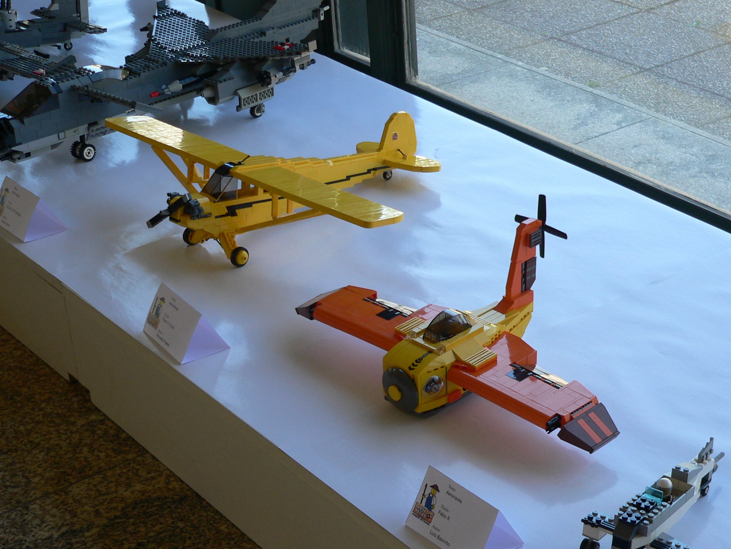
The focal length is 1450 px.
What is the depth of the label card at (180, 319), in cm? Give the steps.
Edges: (158, 288), (227, 349)
Actual size: about 10.0 cm
Apparent size = sqrt((227 - 158)^2 + (349 - 288)^2) = 92 px
Depth = focal length * actual size / apparent size = 1450 * 10.0 / 92 = 157.6 cm
